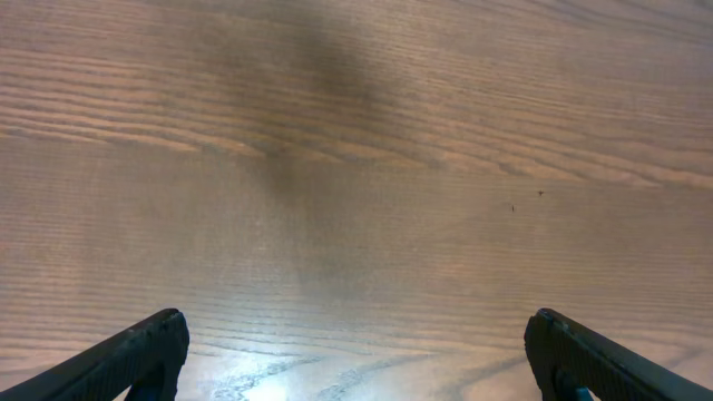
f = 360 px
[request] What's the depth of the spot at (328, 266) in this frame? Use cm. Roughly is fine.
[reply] around 34 centimetres
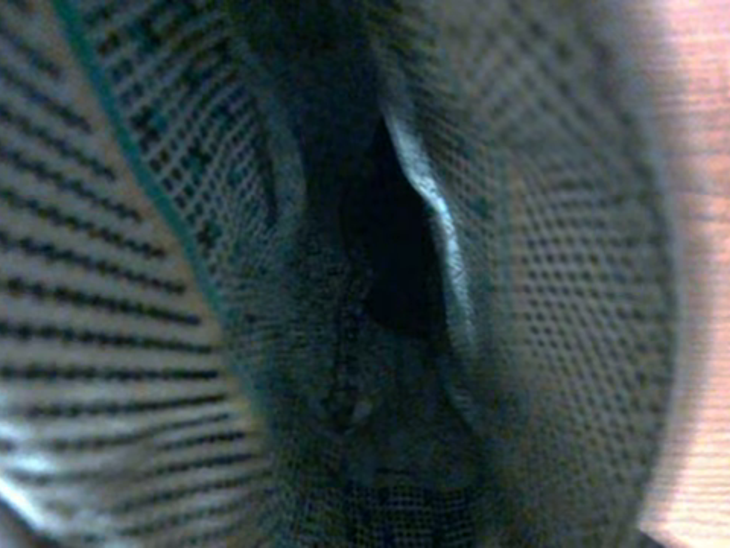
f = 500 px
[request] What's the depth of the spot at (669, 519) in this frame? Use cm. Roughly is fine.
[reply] around 22 centimetres
